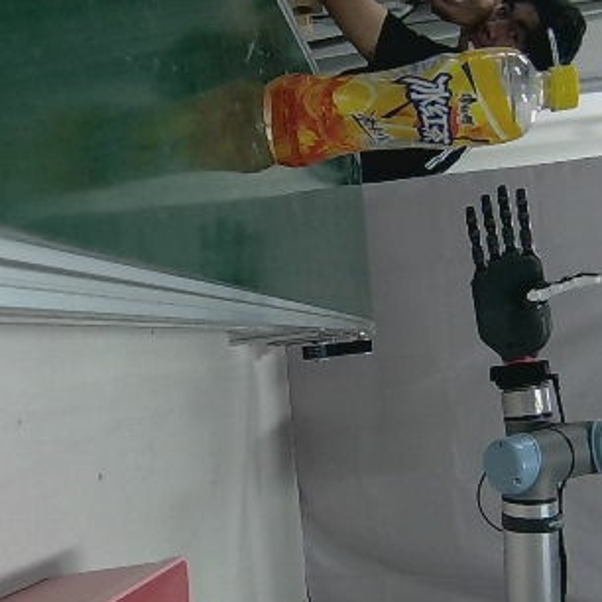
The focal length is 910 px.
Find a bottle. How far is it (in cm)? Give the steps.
Location: (469, 99)
Edges: (417, 64), (426, 146)
Size in pixels = √((426 - 417)² + (146 - 64)²) = 82 px
Actual size ≈ 5.6 cm
Depth = focal length · actual size / size in pixels = 910 · 5.6 / 82 = 62.1 cm
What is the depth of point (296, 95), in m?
0.644
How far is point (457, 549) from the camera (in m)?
1.704
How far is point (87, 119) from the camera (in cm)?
30.0
